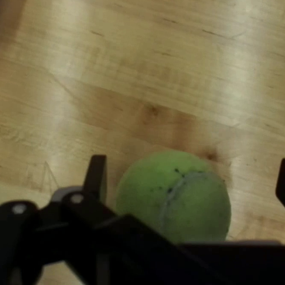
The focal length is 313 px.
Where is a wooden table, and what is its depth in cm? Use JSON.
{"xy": [136, 80], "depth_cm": 21.4}
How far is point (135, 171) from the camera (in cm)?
17.7
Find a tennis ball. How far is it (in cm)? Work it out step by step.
Position in the image: (175, 201)
Edge pixels: (127, 169), (230, 222)
Span in pixels = √((230 - 127)² + (222 - 169)²) = 116 px
True span ≈ 6.4 cm
Depth = focal length × true span / span in pixels = 313 × 6.4 / 116 = 17.3 cm
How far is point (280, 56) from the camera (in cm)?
21.8
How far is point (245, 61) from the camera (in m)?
0.217
